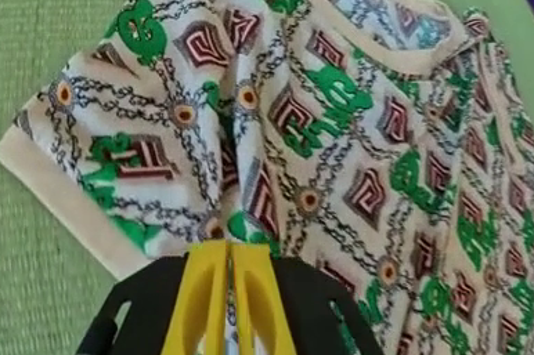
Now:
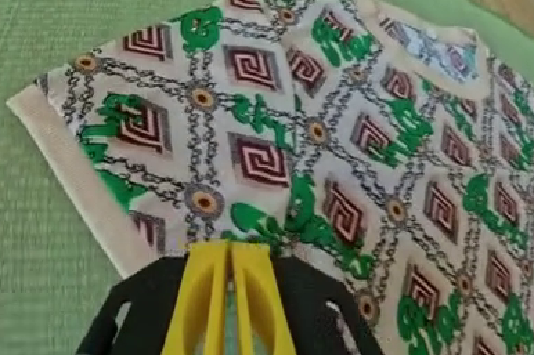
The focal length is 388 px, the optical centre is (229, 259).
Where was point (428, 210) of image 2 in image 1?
[351, 195]
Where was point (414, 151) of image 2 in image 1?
[344, 129]
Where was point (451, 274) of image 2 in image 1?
[370, 264]
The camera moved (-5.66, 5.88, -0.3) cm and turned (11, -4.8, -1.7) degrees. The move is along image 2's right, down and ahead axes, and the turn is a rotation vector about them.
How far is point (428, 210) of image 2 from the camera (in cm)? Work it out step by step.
Match in image 1: (351, 195)
Lens distortion: too large to triangulate
Depth by eye: about 38.1 cm
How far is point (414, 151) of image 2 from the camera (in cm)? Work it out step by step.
Match in image 1: (344, 129)
Lens distortion: too large to triangulate
Depth by eye: about 40.0 cm
